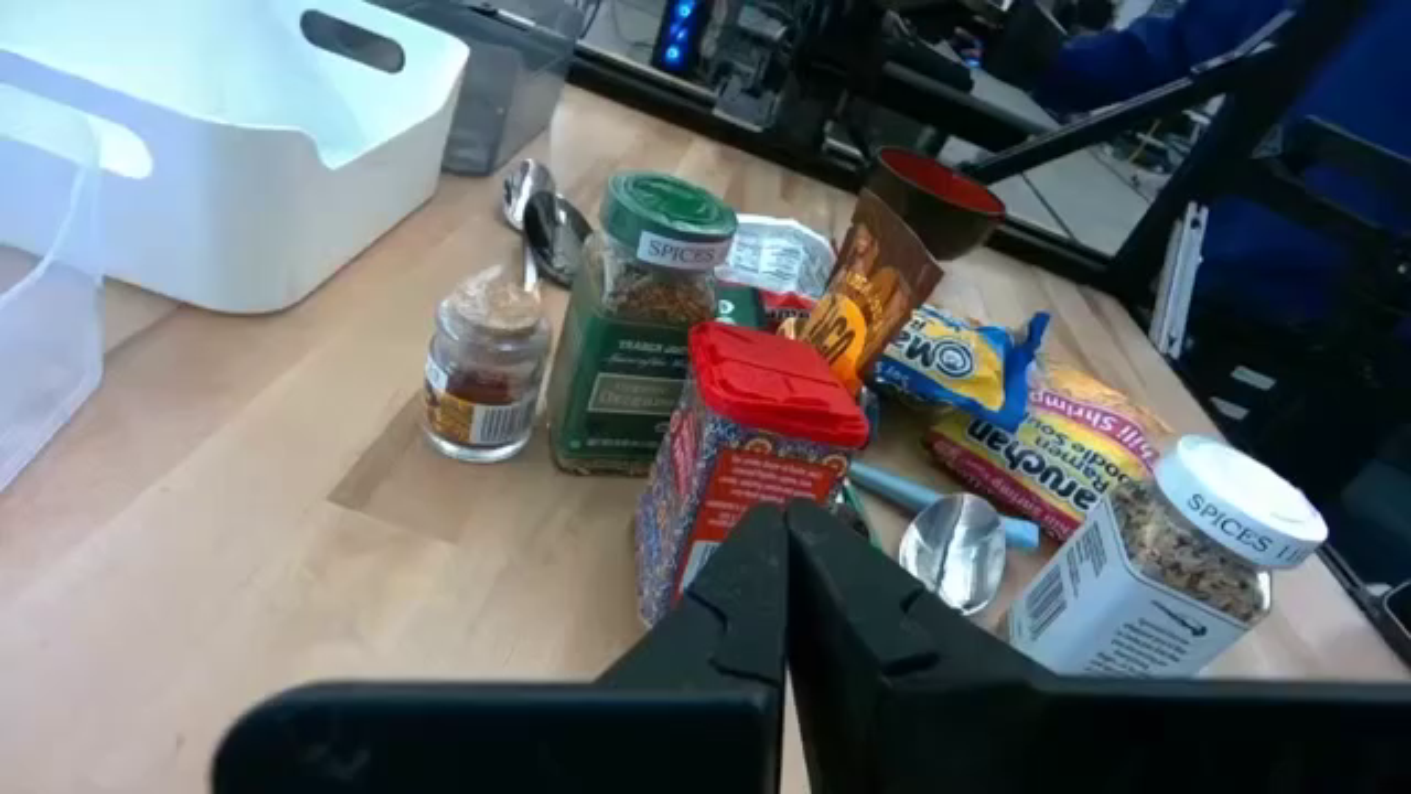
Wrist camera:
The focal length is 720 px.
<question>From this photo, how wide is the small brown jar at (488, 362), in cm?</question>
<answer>About 3.8 cm</answer>
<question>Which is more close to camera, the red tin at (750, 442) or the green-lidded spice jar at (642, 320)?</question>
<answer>The red tin</answer>
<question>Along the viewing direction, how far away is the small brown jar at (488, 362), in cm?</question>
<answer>About 23.3 cm</answer>
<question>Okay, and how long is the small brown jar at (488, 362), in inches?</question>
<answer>About 2.7 in</answer>
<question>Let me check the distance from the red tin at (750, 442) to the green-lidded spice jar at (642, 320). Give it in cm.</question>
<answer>About 6.9 cm</answer>
